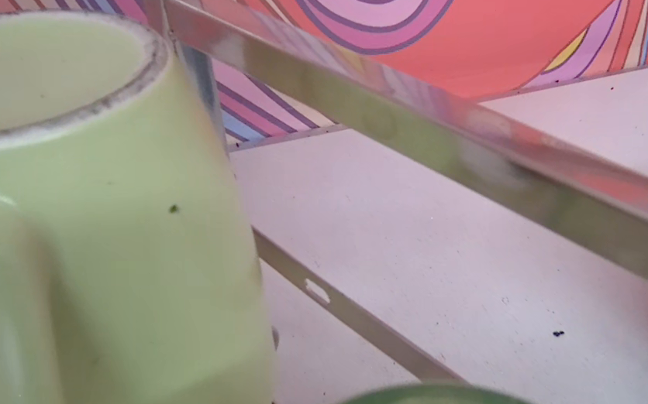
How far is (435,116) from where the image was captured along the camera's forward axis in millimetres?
104

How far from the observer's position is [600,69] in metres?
0.485

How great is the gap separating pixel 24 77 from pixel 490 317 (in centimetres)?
21.6

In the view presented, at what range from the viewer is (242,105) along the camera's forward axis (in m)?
0.399

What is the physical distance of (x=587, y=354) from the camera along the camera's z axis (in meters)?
0.234

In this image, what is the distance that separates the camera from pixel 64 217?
97mm

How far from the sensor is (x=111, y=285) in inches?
4.14

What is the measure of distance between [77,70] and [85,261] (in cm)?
3.7

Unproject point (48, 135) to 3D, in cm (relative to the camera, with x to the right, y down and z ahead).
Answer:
(-4.4, -1.0, 9.6)

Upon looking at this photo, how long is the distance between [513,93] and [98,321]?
1.389ft

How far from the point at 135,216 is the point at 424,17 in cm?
34.8

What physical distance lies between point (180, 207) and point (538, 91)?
389 mm

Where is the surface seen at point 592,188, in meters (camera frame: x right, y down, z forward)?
(0.047, -0.002, 0.084)

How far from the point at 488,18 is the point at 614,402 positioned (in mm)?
307

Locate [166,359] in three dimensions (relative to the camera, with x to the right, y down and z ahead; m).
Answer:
(-0.032, 0.031, 0.118)

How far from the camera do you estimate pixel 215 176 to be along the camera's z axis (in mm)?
123

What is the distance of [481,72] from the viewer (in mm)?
445

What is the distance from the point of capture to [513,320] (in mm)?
252
